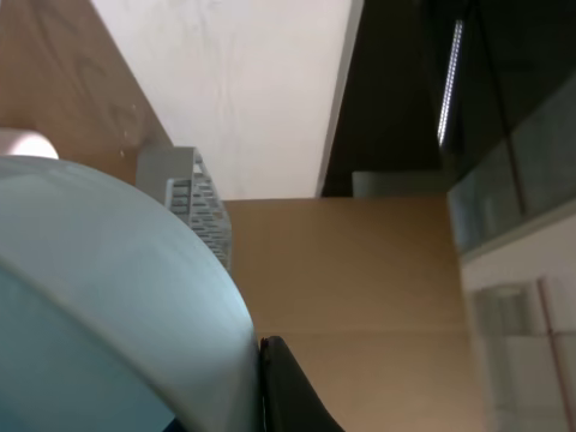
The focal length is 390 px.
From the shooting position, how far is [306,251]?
47.02 inches

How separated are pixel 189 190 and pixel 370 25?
39.4cm

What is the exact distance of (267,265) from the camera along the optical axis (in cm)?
117.8

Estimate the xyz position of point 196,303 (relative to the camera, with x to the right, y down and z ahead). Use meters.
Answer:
(-0.018, 0.017, 0.076)

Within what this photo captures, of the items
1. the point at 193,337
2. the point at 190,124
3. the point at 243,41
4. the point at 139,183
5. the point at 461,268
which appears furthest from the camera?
the point at 461,268

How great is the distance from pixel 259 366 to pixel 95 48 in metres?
0.563

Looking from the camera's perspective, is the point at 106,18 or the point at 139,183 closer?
the point at 106,18

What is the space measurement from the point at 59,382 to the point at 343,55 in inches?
25.64

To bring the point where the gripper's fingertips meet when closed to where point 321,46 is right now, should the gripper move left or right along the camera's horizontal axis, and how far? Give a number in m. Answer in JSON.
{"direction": "right", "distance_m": 0.061}

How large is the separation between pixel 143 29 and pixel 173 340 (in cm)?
60.2

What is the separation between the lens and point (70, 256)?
60 millimetres

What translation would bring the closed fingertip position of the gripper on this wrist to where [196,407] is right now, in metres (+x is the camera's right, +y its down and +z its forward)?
(-0.004, -0.005, -0.037)

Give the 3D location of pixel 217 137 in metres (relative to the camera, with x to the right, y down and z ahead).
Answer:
(-0.159, -0.177, 0.867)

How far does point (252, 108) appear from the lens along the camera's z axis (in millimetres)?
777

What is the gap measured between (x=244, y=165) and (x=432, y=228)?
0.612 meters

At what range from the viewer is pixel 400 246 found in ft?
3.932

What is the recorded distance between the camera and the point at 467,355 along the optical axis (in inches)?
42.80

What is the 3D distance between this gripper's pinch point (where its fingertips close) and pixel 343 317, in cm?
107.2

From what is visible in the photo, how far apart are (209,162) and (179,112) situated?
0.758 feet

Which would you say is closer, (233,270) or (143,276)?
(143,276)

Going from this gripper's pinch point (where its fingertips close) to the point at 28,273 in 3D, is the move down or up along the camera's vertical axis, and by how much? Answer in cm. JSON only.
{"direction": "up", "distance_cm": 2.6}

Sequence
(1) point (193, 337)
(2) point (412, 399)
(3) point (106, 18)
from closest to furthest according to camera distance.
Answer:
(1) point (193, 337) < (3) point (106, 18) < (2) point (412, 399)

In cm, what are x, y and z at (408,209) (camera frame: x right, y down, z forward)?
(36.9, -2.0, 124.3)

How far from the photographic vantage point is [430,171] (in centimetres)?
129.0

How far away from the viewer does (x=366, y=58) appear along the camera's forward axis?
698mm

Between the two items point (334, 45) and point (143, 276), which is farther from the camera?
point (334, 45)

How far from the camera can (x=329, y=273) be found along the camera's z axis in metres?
1.170
